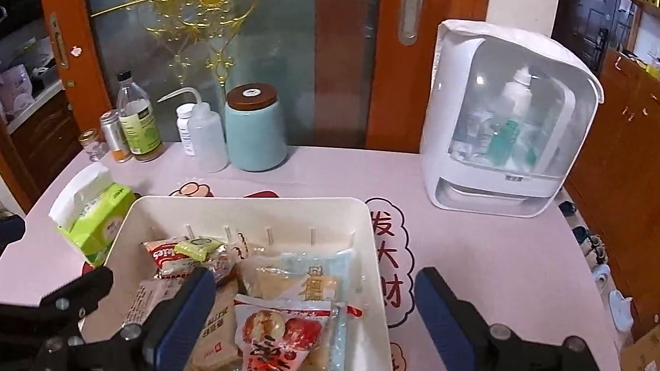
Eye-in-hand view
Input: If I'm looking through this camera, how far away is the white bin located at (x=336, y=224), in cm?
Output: 38.7 centimetres
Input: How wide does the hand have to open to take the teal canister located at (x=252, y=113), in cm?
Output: 10.0 centimetres
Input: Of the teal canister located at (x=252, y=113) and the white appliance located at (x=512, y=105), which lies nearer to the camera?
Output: the white appliance
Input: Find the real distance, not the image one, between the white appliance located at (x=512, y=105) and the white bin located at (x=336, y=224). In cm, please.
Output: 30.6 centimetres
